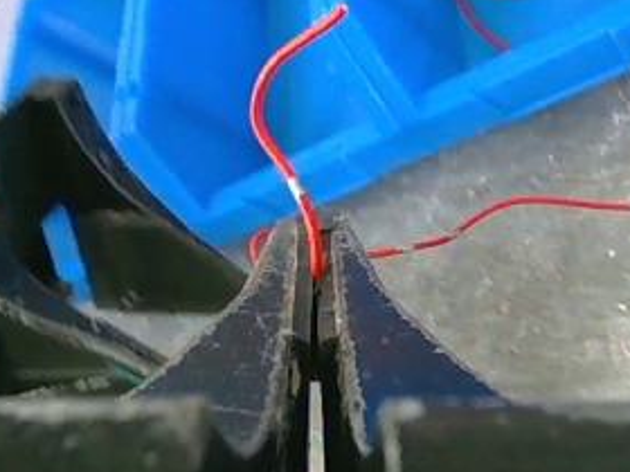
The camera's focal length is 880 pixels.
Operator: Depth ordering question: the point at <511, 300> in front of the point at <138, 158> relative to the camera? Write 1 for yes and 0 for no.
Robot: 1
Operator: Where along the depth axis is the point at <282, 79>, counting from the camera? [cm]
Robot: 60 cm
Operator: Where along the depth axis is the point at <248, 252>, counting from the camera? [cm]
Robot: 56 cm
Operator: From where this photo was taken, how far away is the point at <68, 327>? [cm]
Robot: 28 cm
Operator: Which is closest to the camera between the point at <253, 23> and the point at <383, 266>?
Robot: the point at <383, 266>
Operator: What's the length of the vector from the point at <383, 266> to the point at <138, 158>? [cm]
Robot: 15 cm
